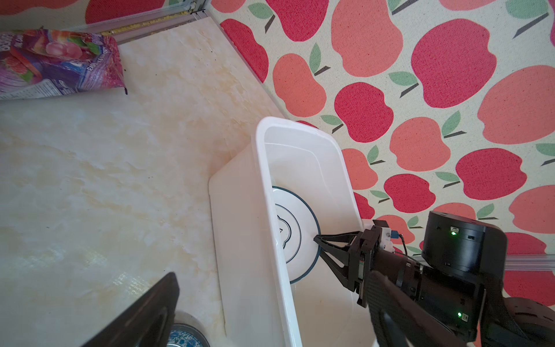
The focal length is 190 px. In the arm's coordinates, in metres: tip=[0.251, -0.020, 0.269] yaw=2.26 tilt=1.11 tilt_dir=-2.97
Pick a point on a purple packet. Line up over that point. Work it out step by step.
Purple packet: pixel (53, 62)
Spot straight below the gripper: (141, 270)
Error right in the picture ≈ -0.145 m
Error up in the picture ≈ 0.197 m
Picture right, in the arm's axes = (cos(yaw), sin(yaw)) = (cos(2.26), sin(2.26)) = (-0.636, 0.772)
Picture up, in the arm's axes = (-sin(yaw), cos(yaw)) = (-0.772, -0.636)
Move = error right × picture right + error up × picture up = -0.145 × (-0.636, 0.772) + 0.197 × (-0.772, -0.636) = (-0.060, -0.237) m
New position = tip + move = (0.251, -0.020) + (-0.060, -0.237) = (0.191, -0.257) m
Length of the move = √((-0.060)² + (-0.237)²) = 0.244 m
Lined up before moving (within 0.02 m)? 0.244 ≥ 0.02, so no
